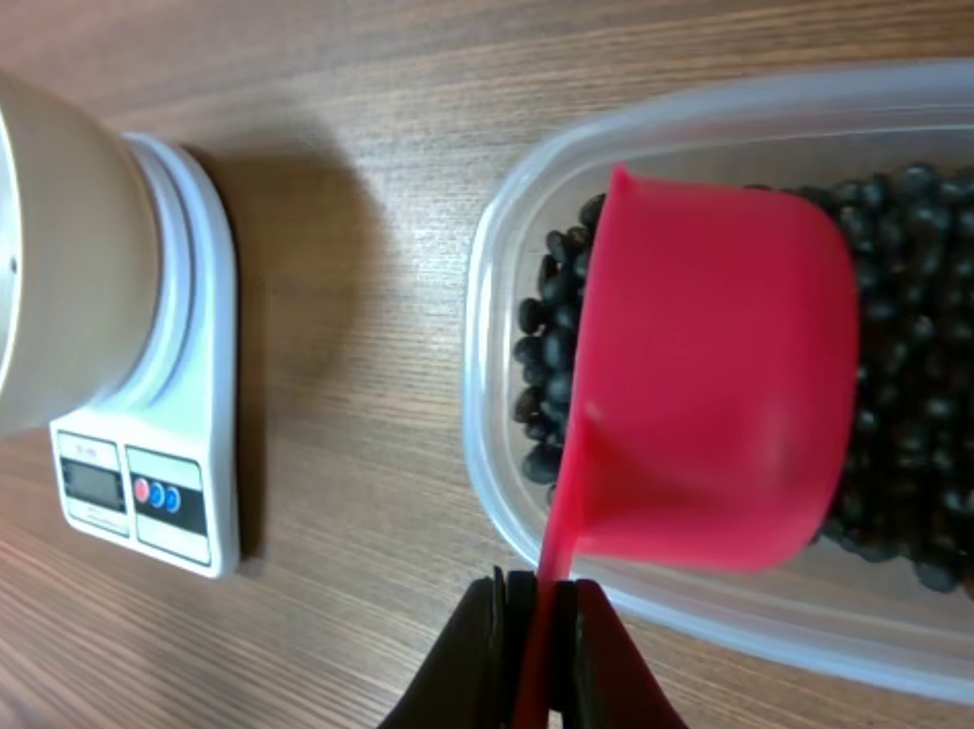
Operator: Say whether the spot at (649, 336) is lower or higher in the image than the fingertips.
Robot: In the image, the spot at (649, 336) appears higher than the fingertips.
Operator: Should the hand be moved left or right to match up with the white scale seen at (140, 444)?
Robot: The answer is left.
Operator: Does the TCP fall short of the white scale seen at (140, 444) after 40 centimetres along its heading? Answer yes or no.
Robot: no
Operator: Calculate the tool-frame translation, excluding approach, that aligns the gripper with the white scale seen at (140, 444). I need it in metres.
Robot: You'd move 0.207 metres left and 0.107 metres down.
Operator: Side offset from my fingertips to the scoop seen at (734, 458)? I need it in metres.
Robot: 0.036 metres right or so.
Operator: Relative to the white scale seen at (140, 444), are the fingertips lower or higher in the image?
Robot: The fingertips are lower in the image.
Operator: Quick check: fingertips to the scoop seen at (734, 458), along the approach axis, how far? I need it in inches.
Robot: 1.3 inches from the fingertips.
